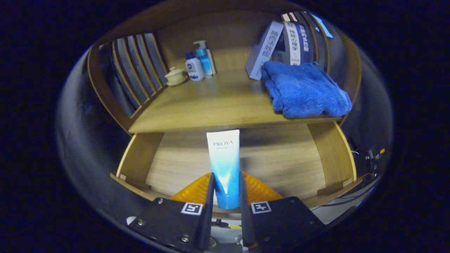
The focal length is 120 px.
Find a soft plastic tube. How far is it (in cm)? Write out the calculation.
Location: (222, 140)
Opposite edges: (211, 169), (239, 169)
Apparent size = 239 − 211 = 28 px
True size ≈ 3.5 cm
Distance = focal length × true size ÷ apparent size = 120 × 3.5 ÷ 28 = 15.0 cm
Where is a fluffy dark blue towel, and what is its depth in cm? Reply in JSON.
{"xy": [307, 95], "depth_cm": 14.1}
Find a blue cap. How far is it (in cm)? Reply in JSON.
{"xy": [190, 54], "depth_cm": 28.6}
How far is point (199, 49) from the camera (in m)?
0.280
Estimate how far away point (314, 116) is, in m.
0.171
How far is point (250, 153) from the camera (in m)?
0.277
